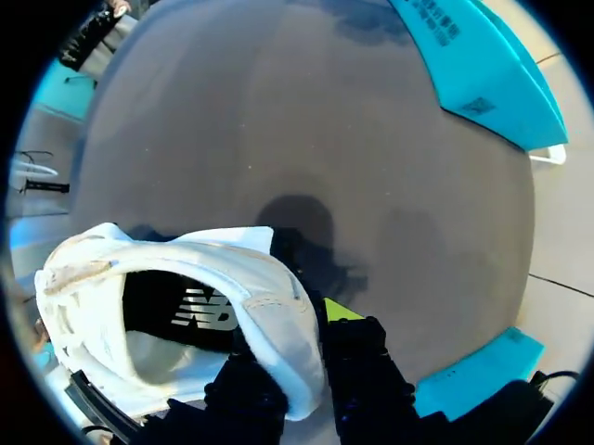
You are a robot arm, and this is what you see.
Prompt: What's the z-distance of pixel (329, 219) from the camera?
Response: 176 millimetres

Prompt: Roughly how far is pixel (445, 189) from pixel (440, 324) in the actual scene?
Response: 179 millimetres

Prompt: In three-dimensional space, how far apart are pixel (364, 178) and pixel (330, 264)?
Response: 87 millimetres

